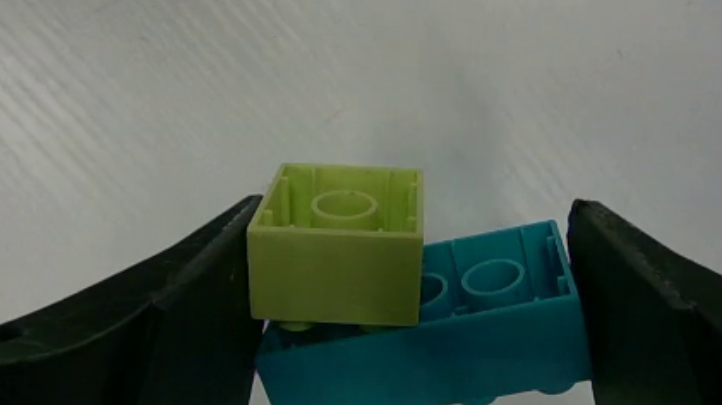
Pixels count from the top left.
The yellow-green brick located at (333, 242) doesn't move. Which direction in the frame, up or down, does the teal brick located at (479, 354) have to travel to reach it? up
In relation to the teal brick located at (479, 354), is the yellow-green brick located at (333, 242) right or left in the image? left
